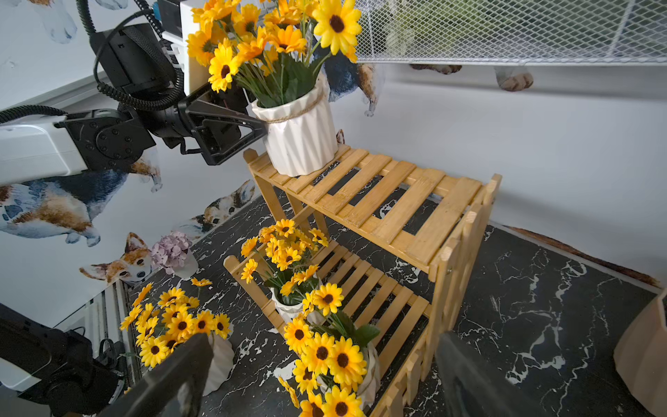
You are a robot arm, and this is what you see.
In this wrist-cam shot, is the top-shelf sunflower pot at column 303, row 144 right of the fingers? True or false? False.
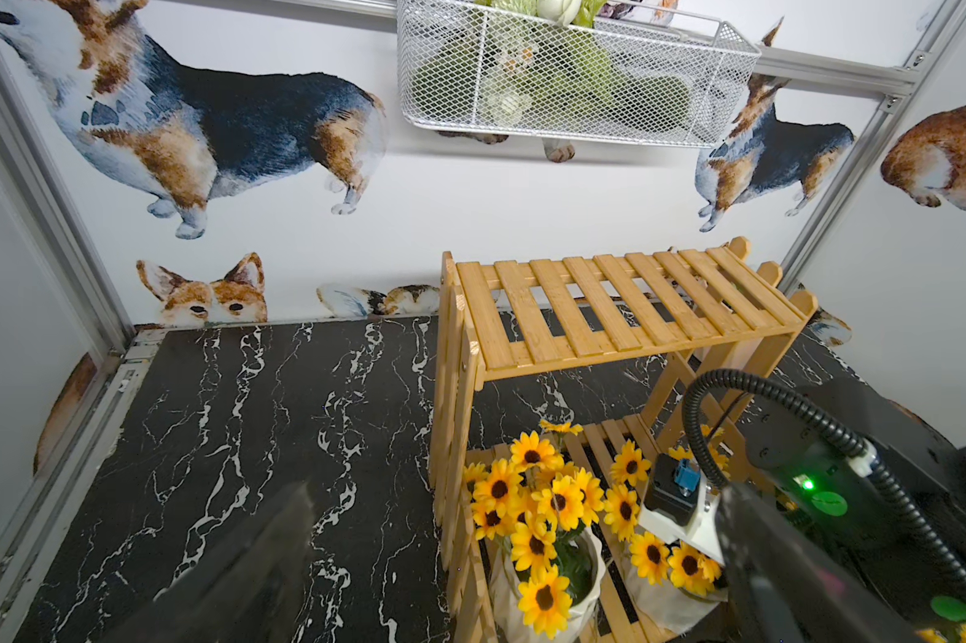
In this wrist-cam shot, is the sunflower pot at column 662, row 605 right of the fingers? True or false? True.
